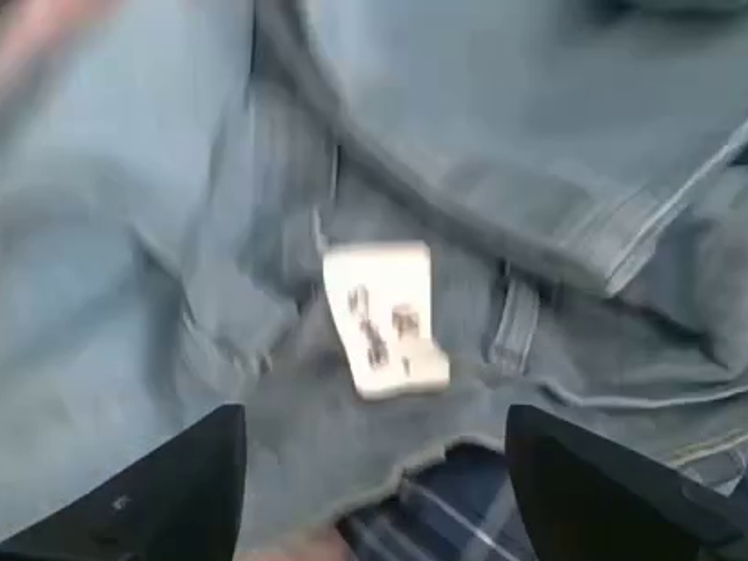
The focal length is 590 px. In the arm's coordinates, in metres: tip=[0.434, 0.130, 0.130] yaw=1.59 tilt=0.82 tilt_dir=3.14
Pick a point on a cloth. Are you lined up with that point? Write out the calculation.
Cloth: at (440, 545)
Going straight down, the gripper lands at: (360, 499)
Error right in the picture ≈ 0.024 m
Error up in the picture ≈ -0.012 m
Picture right, in the arm's axes = (cos(yaw), sin(yaw)) = (cos(1.59), sin(1.59)) = (-0.019, 1.000)
Picture up, in the arm's axes = (-sin(yaw), cos(yaw)) = (-1.000, -0.019)
Move = error right × picture right + error up × picture up = 0.024 × (-0.019, 1.000) + (-0.012) × (-1.000, -0.019) = (0.012, 0.024) m
Target = tip + move = (0.434, 0.130) + (0.012, 0.024) = (0.446, 0.154) m
Length of the move = √(0.012² + 0.024²) = 0.027 m
Lined up (within 0.02 m)? 0.027 ≥ 0.02, so no
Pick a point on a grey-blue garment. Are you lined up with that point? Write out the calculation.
Grey-blue garment: at (516, 133)
Going straight down, the gripper lands at: (360, 499)
Error right in the picture ≈ 0.053 m
Error up in the picture ≈ 0.115 m
Picture right, in the arm's axes = (cos(yaw), sin(yaw)) = (cos(1.59), sin(1.59)) = (-0.019, 1.000)
Picture up, in the arm's axes = (-sin(yaw), cos(yaw)) = (-1.000, -0.019)
Move = error right × picture right + error up × picture up = 0.053 × (-0.019, 1.000) + 0.115 × (-1.000, -0.019) = (-0.116, 0.051) m
Target = tip + move = (0.434, 0.130) + (-0.116, 0.051) = (0.318, 0.181) m
Length of the move = √((-0.116)² + 0.051²) = 0.127 m
Lined up (within 0.02 m)? 0.127 ≥ 0.02, so no
